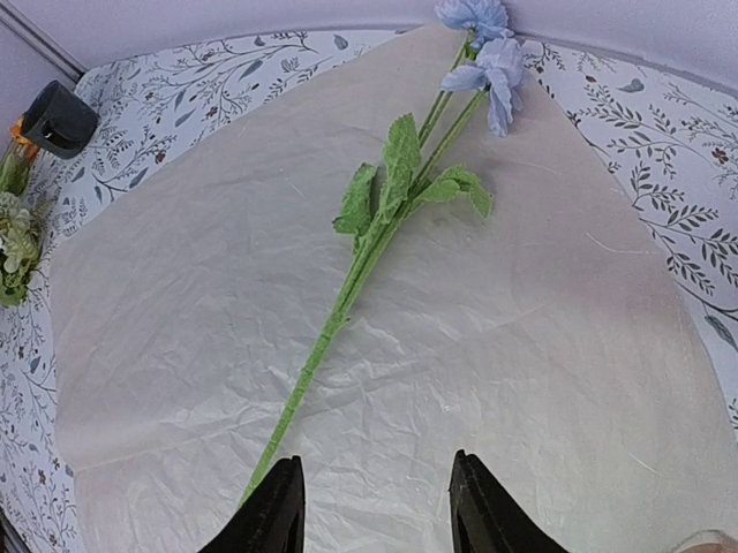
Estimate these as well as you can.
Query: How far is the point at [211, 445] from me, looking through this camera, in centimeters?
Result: 25.7 centimeters
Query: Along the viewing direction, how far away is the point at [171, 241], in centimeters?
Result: 32.1 centimeters
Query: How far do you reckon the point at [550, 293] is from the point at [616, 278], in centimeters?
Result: 4.7 centimeters
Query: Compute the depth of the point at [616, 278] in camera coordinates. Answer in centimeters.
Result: 21.7 centimeters
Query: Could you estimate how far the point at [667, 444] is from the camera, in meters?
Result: 0.179 meters
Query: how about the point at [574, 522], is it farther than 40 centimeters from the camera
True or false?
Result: False
